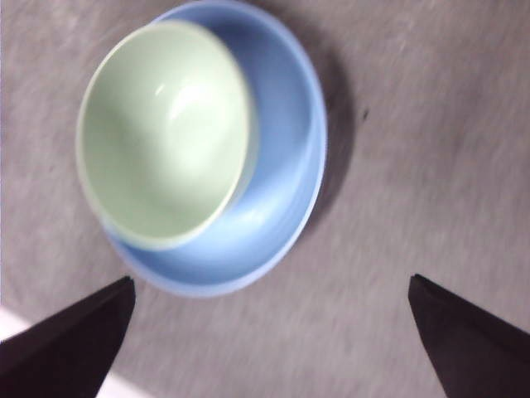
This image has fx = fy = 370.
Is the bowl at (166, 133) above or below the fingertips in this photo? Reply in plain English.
In the photo, the bowl at (166, 133) is above the fingertips.
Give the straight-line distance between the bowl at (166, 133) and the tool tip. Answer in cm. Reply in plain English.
The gap is 21.1 centimetres.
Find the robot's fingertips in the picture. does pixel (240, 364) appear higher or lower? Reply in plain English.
Pixel (240, 364) is lower in the picture.
